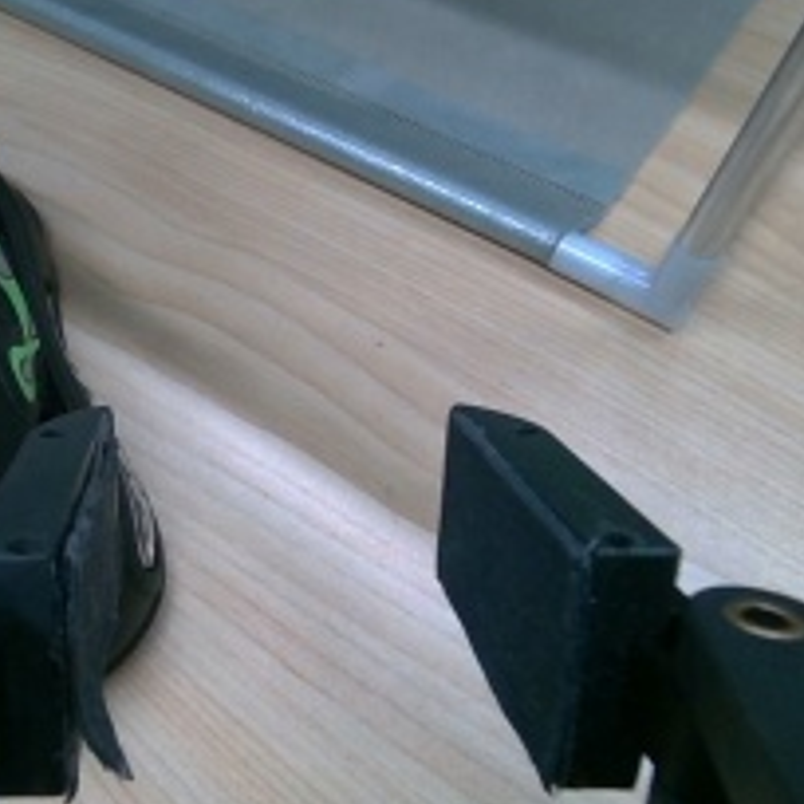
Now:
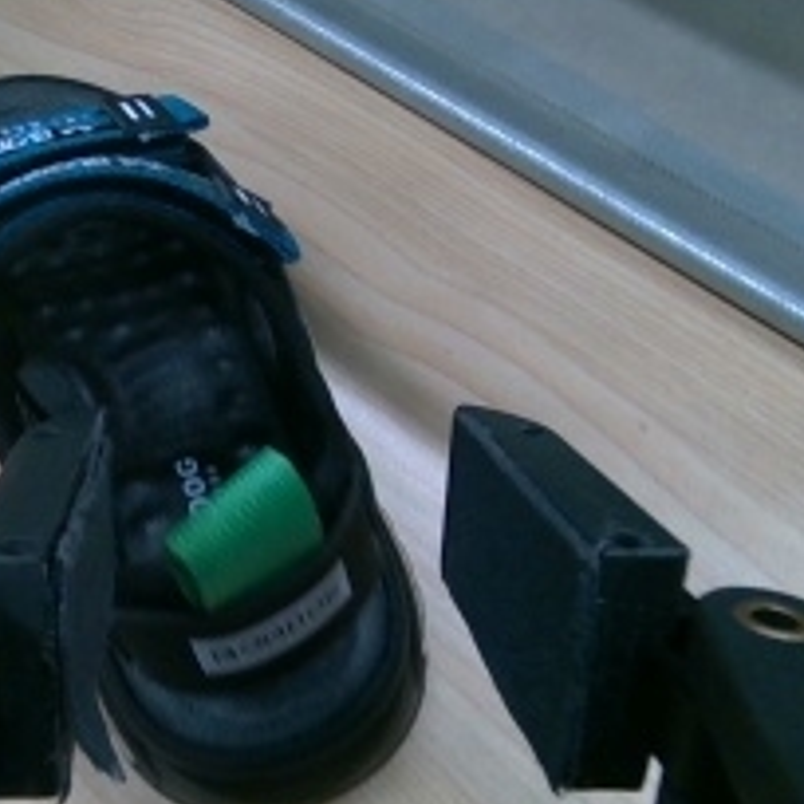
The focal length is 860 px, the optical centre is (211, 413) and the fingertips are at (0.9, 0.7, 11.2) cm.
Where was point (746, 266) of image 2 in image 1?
[467, 189]
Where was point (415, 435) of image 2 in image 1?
[169, 375]
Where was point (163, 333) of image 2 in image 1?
out of view
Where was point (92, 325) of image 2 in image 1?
out of view
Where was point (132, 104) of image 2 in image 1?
out of view
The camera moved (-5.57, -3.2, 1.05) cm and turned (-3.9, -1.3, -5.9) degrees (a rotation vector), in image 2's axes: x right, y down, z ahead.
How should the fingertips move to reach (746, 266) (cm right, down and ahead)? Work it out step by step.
Match in image 1: (467, 189)
Lens distortion: small
With the camera's turn undone = (467, 189) rotated by (3.9, 1.3, 5.9) degrees = (519, 153)
Parallax in x = 519 - 746 = -227 px
Pixels from centre = 519 - 211 = 308 px
Depth = (focal length * move right - pixels from centre * move ahead) / parallax = (860 * (-5.57) - 308 * 1.05) / (-227) = (-4790.2 - 323.4) / (-227) = -5113.6 / (-227) = 22.5 cm
Right of the camera = (x - centre x) * depth / focal length = (746 - 211) * 22.5 / 860 = 14.0 cm
Down from the camera = (y - centre y) * depth / focal length = (266 - 413) * 22.5 / 860 = -3.8 cm
Offset = (right, down, depth) - fingertips = (14.0, -3.8, 22.5) - (0.9, 0.7, 11.2) = (13.1, -4.5, 11.3) cm
Between the fingers? no
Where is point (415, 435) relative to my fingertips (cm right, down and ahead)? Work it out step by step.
Match in image 1: (169, 375)
Lens distortion: small
With the camera's turn undone = (169, 375) rotated by (3.9, 1.3, 5.9) degrees = (196, 313)
Parallax in x = 196 - 415 = -219 px
Pixels from centre = 196 - 211 = -15 px
Depth = (focal length * move right - pixels from centre * move ahead) / parallax = (860 * (-5.57) - (-15) * 1.05) / (-219) = (-4790.2 - (-15.75)) / (-219) = -4774.45 / (-219) = 21.8 cm
Right of the camera = (x - centre x) * depth / focal length = (415 - 211) * 21.8 / 860 = 5.2 cm
Down from the camera = (y - centre y) * depth / focal length = (435 - 413) * 21.8 / 860 = 0.6 cm
Offset = (right, down, depth) - fingertips = (5.2, 0.6, 21.8) - (0.9, 0.7, 11.2) = (4.3, -0.1, 10.6) cm
Between the fingers? no
